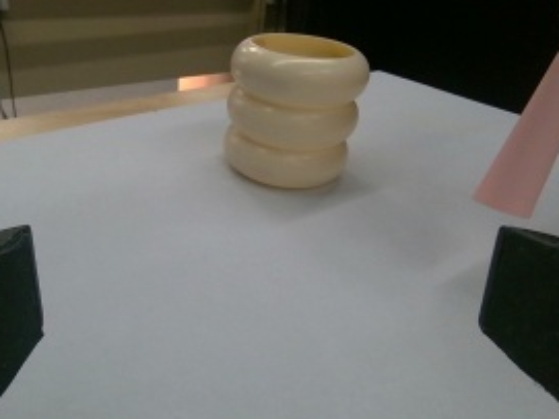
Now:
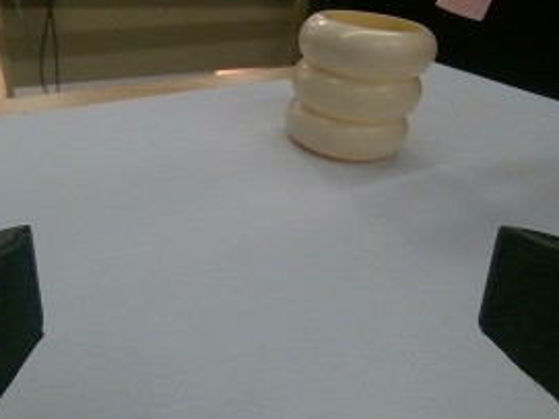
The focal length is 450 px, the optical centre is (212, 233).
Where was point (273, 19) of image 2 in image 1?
[231, 25]
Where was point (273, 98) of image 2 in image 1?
[214, 121]
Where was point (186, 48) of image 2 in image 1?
[145, 57]
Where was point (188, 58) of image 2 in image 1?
[148, 67]
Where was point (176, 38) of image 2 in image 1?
[134, 47]
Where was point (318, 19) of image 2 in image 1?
[249, 45]
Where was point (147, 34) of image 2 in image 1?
[104, 44]
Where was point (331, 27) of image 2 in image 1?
[261, 55]
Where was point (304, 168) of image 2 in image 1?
[243, 199]
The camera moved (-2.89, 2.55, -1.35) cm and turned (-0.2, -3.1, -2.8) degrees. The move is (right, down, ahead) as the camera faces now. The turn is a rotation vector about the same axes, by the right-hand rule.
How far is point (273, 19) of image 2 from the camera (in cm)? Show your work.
Match in image 1: (231, 25)
Lens distortion: small
With the camera's turn undone = (231, 25) rotated by (0.2, 3.1, 2.8) degrees = (266, 24)
Parallax in x = 266 - 273 = -7 px, too small to triangulate
Depth ~ 171.9 cm
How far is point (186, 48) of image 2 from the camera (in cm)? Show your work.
Match in image 1: (145, 57)
Lens distortion: small
With the camera's turn undone = (145, 57) rotated by (0.2, 3.1, 2.8) degrees = (178, 54)
Parallax in x = 178 - 186 = -8 px, too small to triangulate
Depth ~ 163.5 cm
